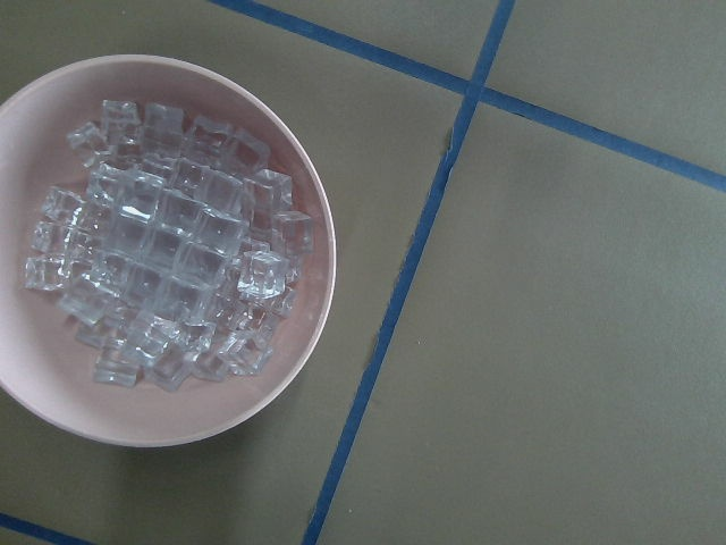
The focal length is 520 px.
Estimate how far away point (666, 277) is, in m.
0.370
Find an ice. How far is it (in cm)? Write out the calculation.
Location: (263, 267)
Edges: (260, 298), (265, 252)
Size in the image = sqrt((265 - 260)**2 + (298 - 252)**2) = 46 px
Real size ~ 2.8 cm
Depth = focal length * real size / size in the image = 520 * 2.8 / 46 = 31.7 cm
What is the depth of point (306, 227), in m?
0.319
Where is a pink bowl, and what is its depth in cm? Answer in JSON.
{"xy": [47, 368], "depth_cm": 30.7}
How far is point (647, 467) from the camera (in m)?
0.382
